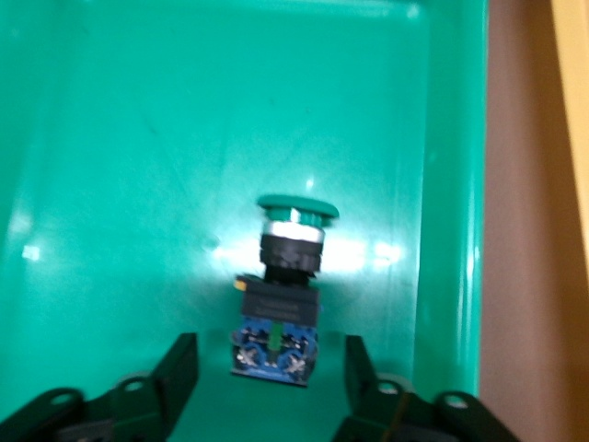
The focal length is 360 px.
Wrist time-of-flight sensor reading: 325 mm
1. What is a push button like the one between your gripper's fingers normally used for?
It is normally pressed by hand to switch an electrical circuit, such as starting or stopping a machine.
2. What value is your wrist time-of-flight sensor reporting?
The wrist time-of-flight sensor is reporting 325 mm.
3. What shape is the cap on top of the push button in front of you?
The cap is round and wide, like a mushroom head.
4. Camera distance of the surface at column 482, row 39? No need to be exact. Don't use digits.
seventeen centimetres
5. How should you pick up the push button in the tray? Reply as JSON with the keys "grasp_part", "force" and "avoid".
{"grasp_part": "the sides of the body", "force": "gentle but firm", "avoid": "pressing the cap or squeezing the terminals"}
